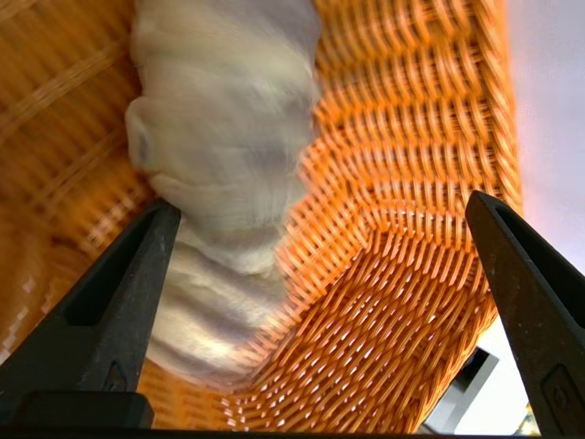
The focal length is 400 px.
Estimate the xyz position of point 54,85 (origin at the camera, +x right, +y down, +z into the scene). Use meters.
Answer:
(-0.073, -0.041, 0.120)

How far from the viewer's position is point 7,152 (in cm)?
11.6

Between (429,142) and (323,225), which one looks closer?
(429,142)

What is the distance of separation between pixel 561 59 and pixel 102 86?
0.553 ft

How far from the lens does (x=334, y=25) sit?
5.97 inches

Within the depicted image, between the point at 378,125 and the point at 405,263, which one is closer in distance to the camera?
the point at 378,125

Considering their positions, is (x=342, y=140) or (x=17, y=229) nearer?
(x=17, y=229)

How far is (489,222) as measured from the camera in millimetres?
107

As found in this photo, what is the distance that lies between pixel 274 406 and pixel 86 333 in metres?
0.162

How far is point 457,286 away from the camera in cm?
21.9

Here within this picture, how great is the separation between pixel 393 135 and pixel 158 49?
0.109 meters

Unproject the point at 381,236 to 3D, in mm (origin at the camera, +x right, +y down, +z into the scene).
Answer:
(54, 11, 242)

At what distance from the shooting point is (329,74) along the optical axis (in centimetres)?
17.1

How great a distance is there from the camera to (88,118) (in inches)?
5.05

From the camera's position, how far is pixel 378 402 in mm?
201

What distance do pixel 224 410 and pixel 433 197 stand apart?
0.147 metres

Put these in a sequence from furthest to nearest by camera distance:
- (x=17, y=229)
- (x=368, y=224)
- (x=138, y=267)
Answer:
(x=368, y=224)
(x=17, y=229)
(x=138, y=267)

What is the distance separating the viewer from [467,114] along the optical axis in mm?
157

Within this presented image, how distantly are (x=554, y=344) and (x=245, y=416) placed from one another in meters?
0.162

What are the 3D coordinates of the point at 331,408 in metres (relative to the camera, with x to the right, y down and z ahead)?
(0.020, 0.098, 0.205)

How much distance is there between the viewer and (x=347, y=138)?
0.643ft

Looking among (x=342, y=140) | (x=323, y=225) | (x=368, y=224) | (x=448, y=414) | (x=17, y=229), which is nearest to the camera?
(x=17, y=229)

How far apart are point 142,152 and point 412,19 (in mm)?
102
